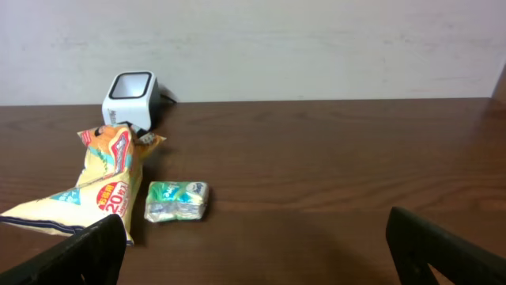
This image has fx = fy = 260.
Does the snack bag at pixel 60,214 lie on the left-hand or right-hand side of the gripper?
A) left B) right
A
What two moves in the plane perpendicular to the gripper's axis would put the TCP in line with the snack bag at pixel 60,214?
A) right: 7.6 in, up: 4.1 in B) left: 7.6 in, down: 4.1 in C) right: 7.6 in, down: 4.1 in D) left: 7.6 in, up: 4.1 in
B
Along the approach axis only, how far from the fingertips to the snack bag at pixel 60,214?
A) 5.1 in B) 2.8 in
A
